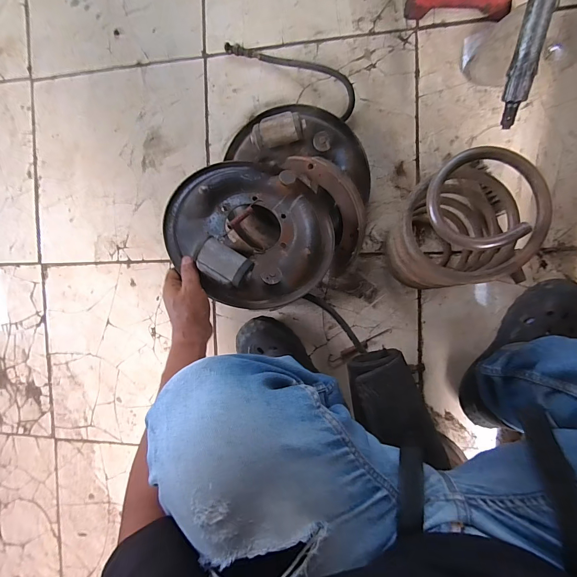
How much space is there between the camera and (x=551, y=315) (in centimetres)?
53.9

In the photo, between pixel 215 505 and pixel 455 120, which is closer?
pixel 215 505

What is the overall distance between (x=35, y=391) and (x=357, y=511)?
816mm

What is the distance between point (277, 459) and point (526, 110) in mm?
693

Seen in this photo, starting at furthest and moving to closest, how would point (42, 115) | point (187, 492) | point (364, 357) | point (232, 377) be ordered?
point (42, 115), point (364, 357), point (232, 377), point (187, 492)

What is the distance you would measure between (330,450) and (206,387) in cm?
11.8

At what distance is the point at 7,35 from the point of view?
2.318 ft

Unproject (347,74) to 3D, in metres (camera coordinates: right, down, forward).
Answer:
(0.111, -0.399, 0.618)

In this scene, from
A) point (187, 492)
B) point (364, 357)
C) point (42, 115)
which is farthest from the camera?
point (42, 115)

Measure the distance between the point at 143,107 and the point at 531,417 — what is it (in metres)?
0.820

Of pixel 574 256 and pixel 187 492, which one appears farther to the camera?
pixel 574 256

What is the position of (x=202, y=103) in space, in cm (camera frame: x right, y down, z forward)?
(-17.2, -36.9, 66.1)

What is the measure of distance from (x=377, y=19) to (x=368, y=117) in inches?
6.72

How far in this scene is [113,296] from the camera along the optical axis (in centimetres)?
72.2

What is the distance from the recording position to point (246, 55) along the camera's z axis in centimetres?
64.0

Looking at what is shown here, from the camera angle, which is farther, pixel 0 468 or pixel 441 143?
pixel 0 468

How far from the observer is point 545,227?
0.325 metres

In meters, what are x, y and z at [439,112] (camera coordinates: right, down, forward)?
(0.272, -0.316, 0.597)

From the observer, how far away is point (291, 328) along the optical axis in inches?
26.25

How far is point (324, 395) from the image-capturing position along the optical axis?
484 mm

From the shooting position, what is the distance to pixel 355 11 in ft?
1.976

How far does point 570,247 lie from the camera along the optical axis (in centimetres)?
58.0

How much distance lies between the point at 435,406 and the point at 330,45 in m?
0.705
